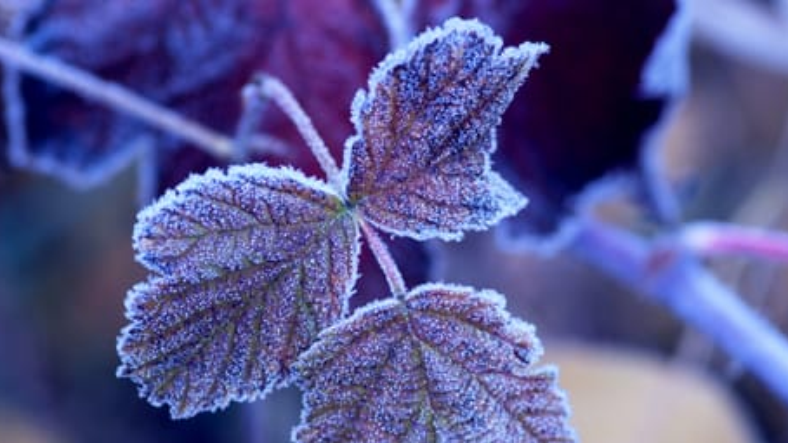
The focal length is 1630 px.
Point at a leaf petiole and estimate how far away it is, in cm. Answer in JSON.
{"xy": [384, 259], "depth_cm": 22.7}
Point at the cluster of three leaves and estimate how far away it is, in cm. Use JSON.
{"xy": [396, 358], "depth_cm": 22.6}
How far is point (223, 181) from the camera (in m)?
0.216
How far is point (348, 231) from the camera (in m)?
0.225
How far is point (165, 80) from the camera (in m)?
0.301
